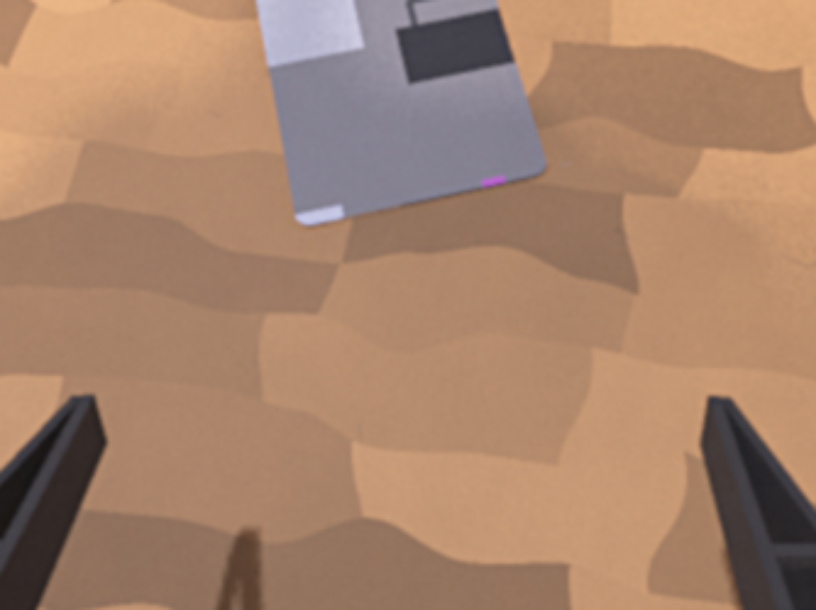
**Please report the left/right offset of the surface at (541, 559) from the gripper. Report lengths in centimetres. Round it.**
right: 2 cm

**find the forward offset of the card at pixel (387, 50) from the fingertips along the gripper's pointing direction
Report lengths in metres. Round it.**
roughly 0.10 m

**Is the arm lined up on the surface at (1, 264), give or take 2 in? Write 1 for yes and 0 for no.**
0

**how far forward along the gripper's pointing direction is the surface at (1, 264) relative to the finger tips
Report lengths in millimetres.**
roughly 62 mm

